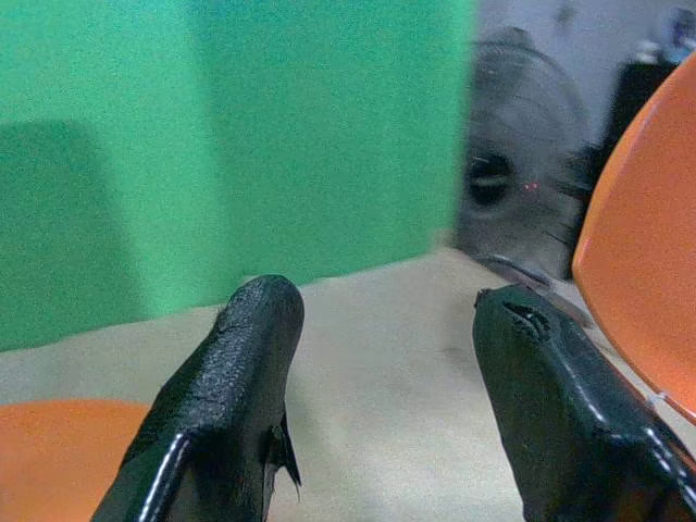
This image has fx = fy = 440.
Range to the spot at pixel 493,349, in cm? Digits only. 9.0
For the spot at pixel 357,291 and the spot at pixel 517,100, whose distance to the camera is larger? spot at pixel 517,100
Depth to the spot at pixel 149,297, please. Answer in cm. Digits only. 41.7
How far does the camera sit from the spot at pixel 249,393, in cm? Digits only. 6.4
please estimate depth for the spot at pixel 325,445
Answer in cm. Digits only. 27.5
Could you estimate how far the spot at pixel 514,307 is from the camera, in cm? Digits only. 8.2
